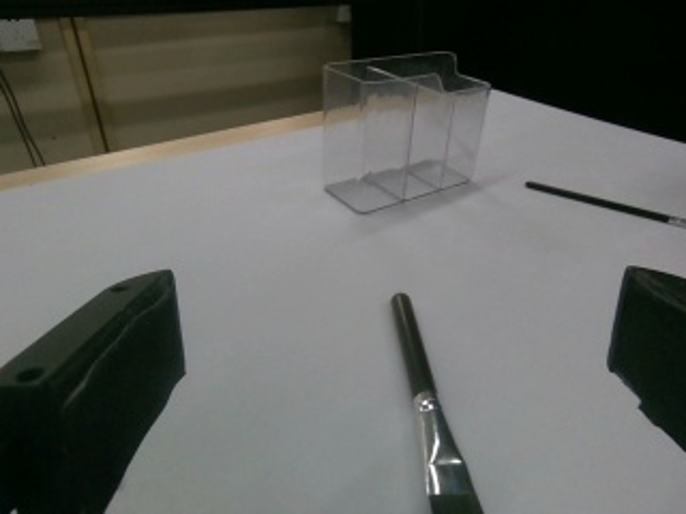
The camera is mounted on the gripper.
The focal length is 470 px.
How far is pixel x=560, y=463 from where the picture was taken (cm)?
Close to 19.0 cm.
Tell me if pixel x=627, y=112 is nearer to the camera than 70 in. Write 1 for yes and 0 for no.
1
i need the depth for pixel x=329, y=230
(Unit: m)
Somewhere near 0.339 m.
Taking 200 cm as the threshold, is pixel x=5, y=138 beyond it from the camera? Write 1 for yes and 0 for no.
0
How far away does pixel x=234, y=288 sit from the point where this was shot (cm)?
Depth: 28.0 cm.
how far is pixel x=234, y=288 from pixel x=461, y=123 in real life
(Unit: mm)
220 mm
